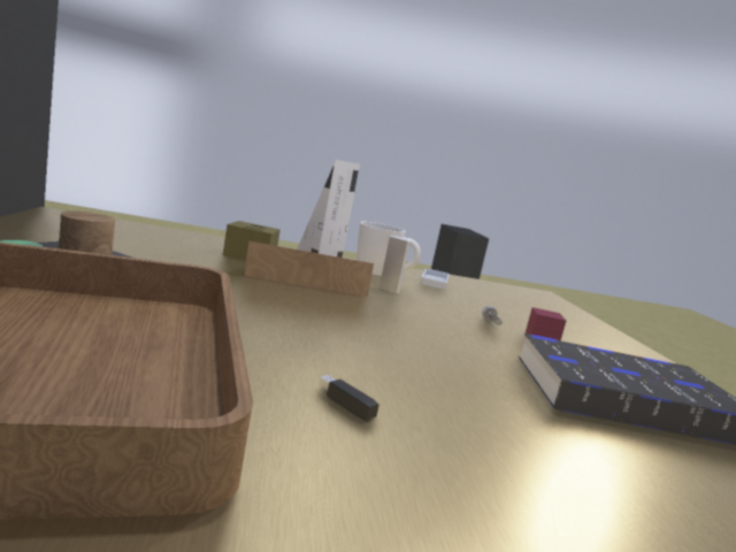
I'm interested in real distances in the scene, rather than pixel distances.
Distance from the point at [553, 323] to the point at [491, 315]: 3.1 inches
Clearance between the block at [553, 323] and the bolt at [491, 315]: 1.3 inches
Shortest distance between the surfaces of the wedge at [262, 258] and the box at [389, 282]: 0.8 inches
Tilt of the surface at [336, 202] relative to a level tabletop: 90 deg
